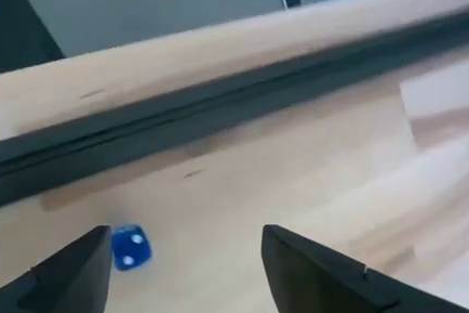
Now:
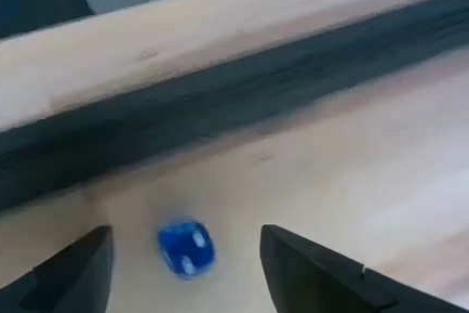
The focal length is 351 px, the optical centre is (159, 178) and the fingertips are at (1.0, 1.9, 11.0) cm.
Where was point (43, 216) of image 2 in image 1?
[5, 219]
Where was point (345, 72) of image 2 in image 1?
[257, 103]
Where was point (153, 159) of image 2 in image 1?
[100, 173]
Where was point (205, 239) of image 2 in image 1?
[142, 238]
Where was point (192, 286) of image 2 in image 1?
[132, 279]
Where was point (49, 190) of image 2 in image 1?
[10, 198]
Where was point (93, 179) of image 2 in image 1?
[48, 189]
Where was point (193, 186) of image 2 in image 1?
[135, 195]
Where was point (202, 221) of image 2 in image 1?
[139, 224]
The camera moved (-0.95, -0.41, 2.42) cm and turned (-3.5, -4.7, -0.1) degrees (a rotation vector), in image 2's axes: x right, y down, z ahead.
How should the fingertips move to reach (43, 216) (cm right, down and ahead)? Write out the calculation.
Match in image 1: (5, 219)
Lens distortion: small
Without the rotation = (5, 219) rotated by (3.5, 4.7, 0.1) degrees = (39, 196)
Parallax in y = 196 - 216 = -20 px
Pixels from centre = 196 - 178 = 18 px
Depth = (focal length * move down - pixels from centre * move ahead) / parallax = (351 * (-0.41) - 18 * 2.42) / (-20) = (-143.91 - 43.56) / (-20) = -187.47 / (-20) = 9.4 cm
Right of the camera = (x - centre x) * depth / focal length = (43 - 159) * 9.4 / 351 = -3.1 cm
Down from the camera = (y - centre y) * depth / focal length = (216 - 178) * 9.4 / 351 = 1.0 cm
From the fingertips = (right, down, depth) - fingertips = (-3.1, 1.0, 9.4) - (1.0, 1.9, 11.0) = (-4.1, -0.9, -1.6) cm
Between the fingers? maybe
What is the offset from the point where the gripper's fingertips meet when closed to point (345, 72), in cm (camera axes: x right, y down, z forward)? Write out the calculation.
Match in image 1: (257, 103)
Lens distortion: small
Without the rotation = (257, 103) rotated by (3.5, 4.7, 0.1) degrees = (291, 78)
Parallax in x = 291 - 345 = -54 px
Pixels from centre = 291 - 159 = 132 px
Depth = (focal length * move right - pixels from centre * move ahead) / parallax = (351 * (-0.95) - 132 * 2.42) / (-54) = (-333.45 - 319.44) / (-54) = -652.89 / (-54) = 12.1 cm
Right of the camera = (x - centre x) * depth / focal length = (345 - 159) * 12.1 / 351 = 6.4 cm
Down from the camera = (y - centre y) * depth / focal length = (72 - 178) * 12.1 / 351 = -3.7 cm
From the fingertips = (right, down, depth) - fingertips = (6.4, -3.7, 12.1) - (1.0, 1.9, 11.0) = (5.4, -5.6, 1.1) cm
Between the fingers? no
